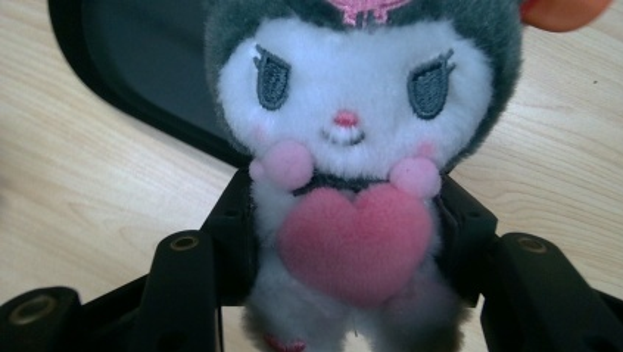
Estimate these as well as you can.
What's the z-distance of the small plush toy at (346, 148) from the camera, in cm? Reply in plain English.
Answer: Looking through the camera, the small plush toy at (346, 148) is about 7.5 centimeters away.
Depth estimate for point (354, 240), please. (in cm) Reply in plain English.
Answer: Relative to the camera, point (354, 240) sits at a depth of 7.1 centimeters.
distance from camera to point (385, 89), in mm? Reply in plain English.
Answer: Point (385, 89) sits 69 millimeters from the camera.
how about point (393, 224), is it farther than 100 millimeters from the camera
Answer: No
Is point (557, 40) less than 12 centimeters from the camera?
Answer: No
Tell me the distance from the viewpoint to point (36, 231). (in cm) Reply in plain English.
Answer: Relative to the camera, point (36, 231) sits at a depth of 26.0 centimeters.
